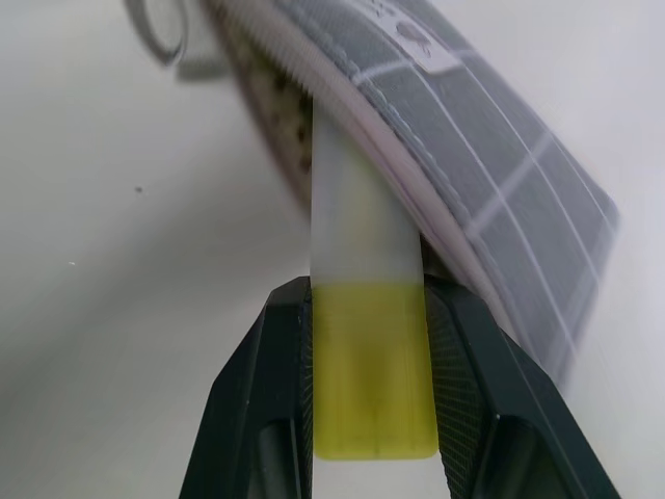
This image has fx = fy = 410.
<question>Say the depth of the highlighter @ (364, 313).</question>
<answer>~8.7cm</answer>
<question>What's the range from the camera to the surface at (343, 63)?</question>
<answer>~8.4cm</answer>
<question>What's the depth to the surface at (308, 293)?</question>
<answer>~8.9cm</answer>
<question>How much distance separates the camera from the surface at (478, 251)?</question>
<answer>~8.8cm</answer>
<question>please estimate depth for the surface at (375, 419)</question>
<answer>~8.1cm</answer>
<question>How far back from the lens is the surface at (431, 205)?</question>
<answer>~8.6cm</answer>
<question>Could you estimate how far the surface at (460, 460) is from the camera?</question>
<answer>~6.8cm</answer>
